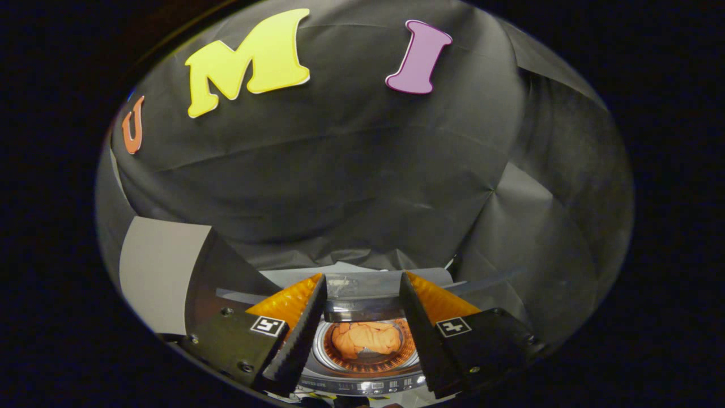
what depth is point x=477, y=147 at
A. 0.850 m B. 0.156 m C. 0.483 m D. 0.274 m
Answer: C
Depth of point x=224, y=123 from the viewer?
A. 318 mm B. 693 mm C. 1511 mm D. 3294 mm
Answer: A
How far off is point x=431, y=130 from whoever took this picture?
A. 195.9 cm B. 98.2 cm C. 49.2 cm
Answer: C
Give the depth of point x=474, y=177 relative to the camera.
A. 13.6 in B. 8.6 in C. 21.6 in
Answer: C
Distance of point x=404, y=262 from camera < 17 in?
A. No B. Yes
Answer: A
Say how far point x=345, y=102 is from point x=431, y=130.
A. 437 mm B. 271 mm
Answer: B
